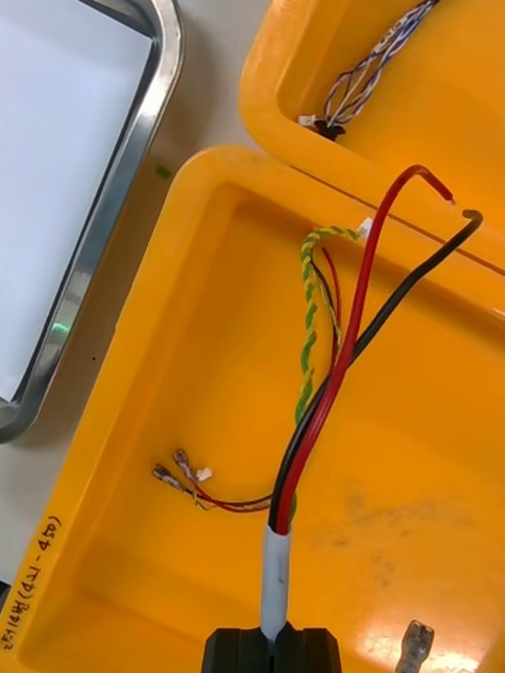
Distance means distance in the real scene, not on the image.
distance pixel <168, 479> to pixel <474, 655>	8.9 inches
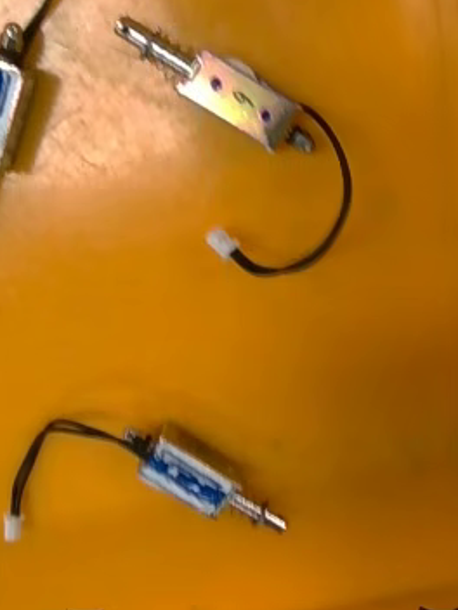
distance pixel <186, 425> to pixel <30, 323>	2.3 inches
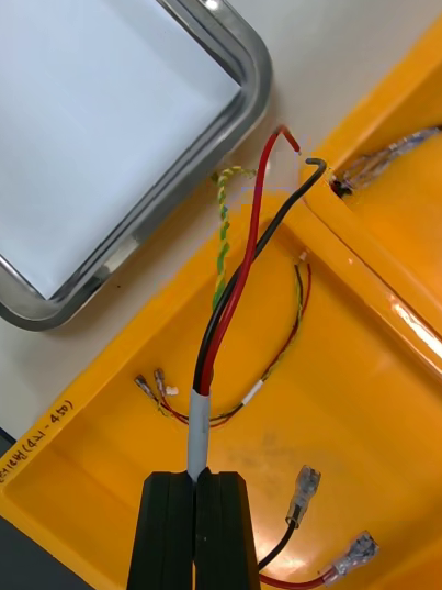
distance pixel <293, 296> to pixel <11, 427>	10.5 inches
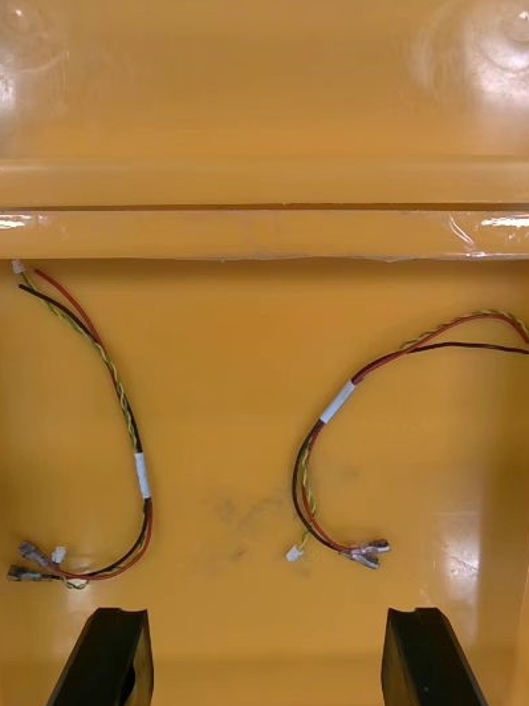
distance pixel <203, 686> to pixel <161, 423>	6.5 inches
